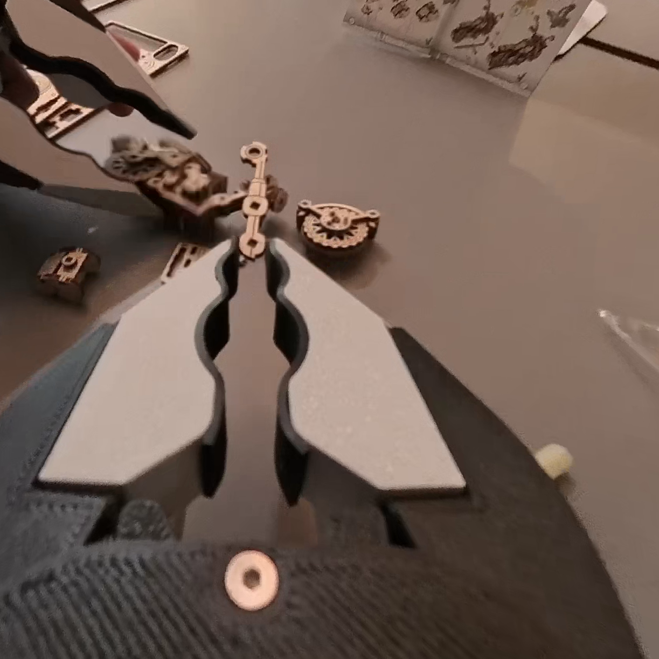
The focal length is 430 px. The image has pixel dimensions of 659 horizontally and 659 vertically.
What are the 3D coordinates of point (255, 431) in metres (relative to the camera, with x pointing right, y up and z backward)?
(-0.032, -0.040, -0.181)

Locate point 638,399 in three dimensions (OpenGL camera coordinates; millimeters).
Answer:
(131, -27, -222)

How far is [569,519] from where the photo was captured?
0.231 ft

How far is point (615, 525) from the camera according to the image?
0.626 feet

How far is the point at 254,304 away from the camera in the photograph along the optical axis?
0.699 ft

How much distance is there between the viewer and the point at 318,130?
0.295 meters

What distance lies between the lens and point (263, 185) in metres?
0.154

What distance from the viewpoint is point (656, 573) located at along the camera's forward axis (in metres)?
0.185

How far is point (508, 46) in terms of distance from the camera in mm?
342

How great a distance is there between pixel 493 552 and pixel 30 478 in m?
0.065

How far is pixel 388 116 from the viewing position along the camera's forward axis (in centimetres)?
31.6

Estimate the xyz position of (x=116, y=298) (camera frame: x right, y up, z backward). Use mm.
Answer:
(-107, 16, -201)

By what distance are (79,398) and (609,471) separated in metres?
0.203

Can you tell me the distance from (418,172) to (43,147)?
220 millimetres

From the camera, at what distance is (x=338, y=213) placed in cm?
22.8

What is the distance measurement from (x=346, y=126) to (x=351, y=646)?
0.309 m
